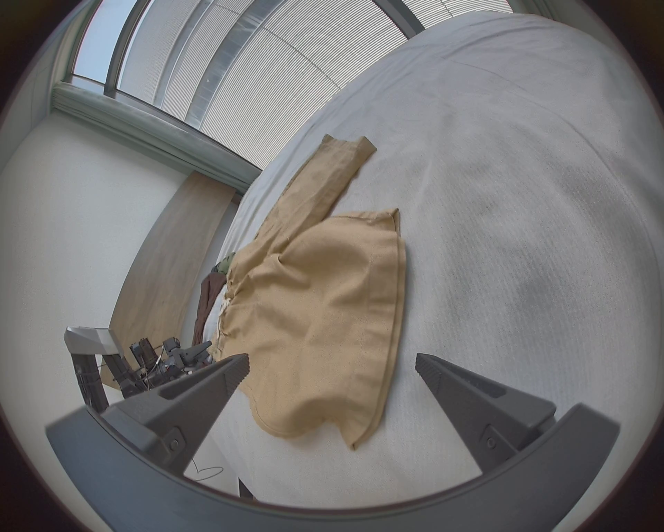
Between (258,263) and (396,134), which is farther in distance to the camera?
(258,263)

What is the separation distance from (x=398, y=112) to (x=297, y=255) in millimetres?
279

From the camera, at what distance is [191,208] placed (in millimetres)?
1012

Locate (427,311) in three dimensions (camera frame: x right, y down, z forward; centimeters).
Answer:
(6.6, 3.1, 11.2)

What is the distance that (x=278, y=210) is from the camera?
0.38 metres

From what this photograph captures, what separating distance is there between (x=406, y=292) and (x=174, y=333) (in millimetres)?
1107

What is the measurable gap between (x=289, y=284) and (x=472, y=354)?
0.683ft

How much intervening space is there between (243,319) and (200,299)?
17.98 inches

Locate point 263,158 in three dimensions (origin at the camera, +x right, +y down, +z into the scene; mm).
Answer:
(-518, -829, 1195)

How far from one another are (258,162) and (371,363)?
1537 millimetres

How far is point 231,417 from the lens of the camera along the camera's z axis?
0.25 meters

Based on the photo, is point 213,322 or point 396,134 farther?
point 213,322

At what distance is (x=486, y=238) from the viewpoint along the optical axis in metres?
0.10

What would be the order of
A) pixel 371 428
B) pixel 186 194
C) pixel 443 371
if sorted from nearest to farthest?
pixel 443 371 → pixel 371 428 → pixel 186 194

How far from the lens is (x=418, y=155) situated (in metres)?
0.16

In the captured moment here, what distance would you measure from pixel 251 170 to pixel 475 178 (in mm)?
1479

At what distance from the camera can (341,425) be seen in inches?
4.62

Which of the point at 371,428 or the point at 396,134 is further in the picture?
the point at 396,134

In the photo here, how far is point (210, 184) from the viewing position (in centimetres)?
115.3

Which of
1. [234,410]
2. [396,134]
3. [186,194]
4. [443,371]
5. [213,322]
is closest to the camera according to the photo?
[443,371]

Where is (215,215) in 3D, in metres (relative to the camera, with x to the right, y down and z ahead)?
(-0.844, -0.371, 1.141)

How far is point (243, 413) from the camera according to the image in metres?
0.23

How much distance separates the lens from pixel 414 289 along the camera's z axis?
0.13 meters
